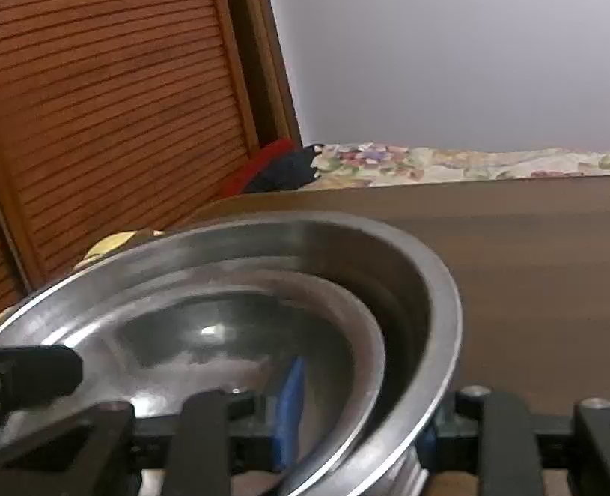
closest to cam between the spot at pixel <504, 194> and the spot at pixel <331, 376>? -> spot at pixel <331, 376>
I want to know how far the spot at pixel <192, 55> is from the camera. (Unit: cm) Number only. -> 117.1
The spot at pixel <310, 130> is less than 110 cm from camera, true? Answer yes or no. -> no
In terms of depth, which comes first from the camera: the spot at pixel <9, 129> or the spot at pixel <375, 297>? -> spot at pixel <375, 297>
Range to the spot at pixel <314, 30>? (Unit: cm) Number only. -> 219.8
If I drew a straight line from the spot at pixel <310, 130> to the spot at pixel <314, 30>, how long would it be? (Unit: cm) Number only. -> 45.1
